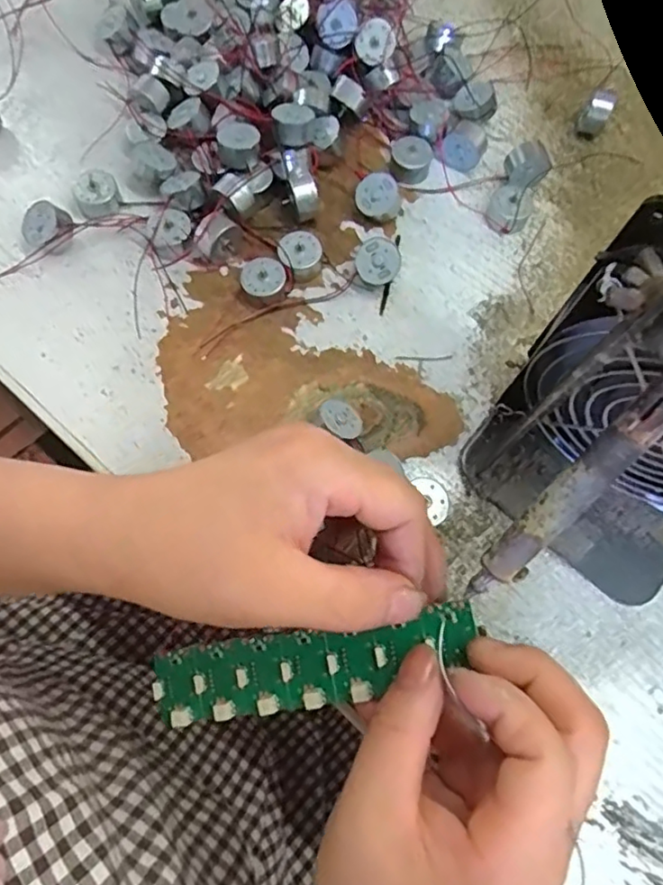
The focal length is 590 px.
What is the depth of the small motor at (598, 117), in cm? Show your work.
Edge pixels: (609, 89), (582, 137)
Physical size ≈ 3.3 cm
Apparent size = √((609 - 582)² + (137 - 89)²) = 55 px
Distance = focal length × physical size / apparent size = 590 × 3.3 / 55 = 35.4 cm
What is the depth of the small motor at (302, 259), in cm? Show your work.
Edge pixels: (300, 230), (300, 282)
Physical size ≈ 2.8 cm
Apparent size = 282 - 230 = 52 px
Distance = focal length × physical size / apparent size = 590 × 2.8 / 52 = 31.8 cm
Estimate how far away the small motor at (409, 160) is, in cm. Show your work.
Edge pixels: (411, 135), (411, 185)
Physical size ≈ 2.9 cm
Apparent size = 185 - 135 = 50 px
Distance = focal length × physical size / apparent size = 590 × 2.9 / 50 = 34.2 cm
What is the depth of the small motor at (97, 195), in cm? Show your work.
Edge pixels: (96, 169), (96, 219)
Physical size ≈ 2.7 cm
Apparent size = 219 - 169 = 50 px
Distance = focal length × physical size / apparent size = 590 × 2.7 / 50 = 31.9 cm
